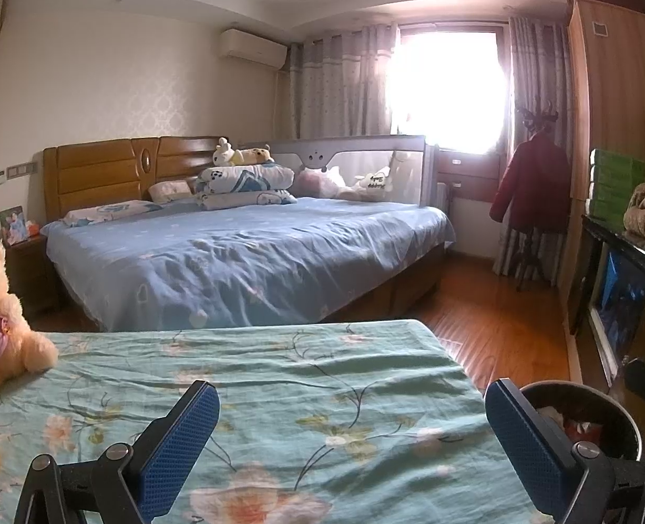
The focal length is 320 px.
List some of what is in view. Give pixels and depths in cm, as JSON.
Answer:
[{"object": "large blue bed", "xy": [243, 255], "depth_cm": 71.3}, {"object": "bedspread", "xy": [296, 402], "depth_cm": 32.6}]

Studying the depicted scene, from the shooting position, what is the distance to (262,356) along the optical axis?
415mm

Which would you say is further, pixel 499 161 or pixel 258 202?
pixel 499 161

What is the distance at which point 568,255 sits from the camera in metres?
1.650

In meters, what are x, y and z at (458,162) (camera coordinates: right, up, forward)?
(1.095, 0.843, 2.422)

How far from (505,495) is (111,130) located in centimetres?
271.0

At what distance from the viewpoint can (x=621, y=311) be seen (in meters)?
0.638

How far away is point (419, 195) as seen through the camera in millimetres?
1947

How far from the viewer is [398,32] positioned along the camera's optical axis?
7.702 ft

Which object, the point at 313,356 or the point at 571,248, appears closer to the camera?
the point at 313,356

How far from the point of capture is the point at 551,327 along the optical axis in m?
1.424

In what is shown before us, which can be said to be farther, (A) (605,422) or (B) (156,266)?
(B) (156,266)

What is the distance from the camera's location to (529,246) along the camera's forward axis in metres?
2.060

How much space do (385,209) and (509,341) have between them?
91.8 centimetres

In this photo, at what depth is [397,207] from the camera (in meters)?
1.714

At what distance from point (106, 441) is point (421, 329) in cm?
45.3

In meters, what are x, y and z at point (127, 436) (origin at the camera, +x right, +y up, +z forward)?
(-0.207, -0.171, 0.255)

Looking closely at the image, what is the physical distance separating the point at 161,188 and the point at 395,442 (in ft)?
8.035
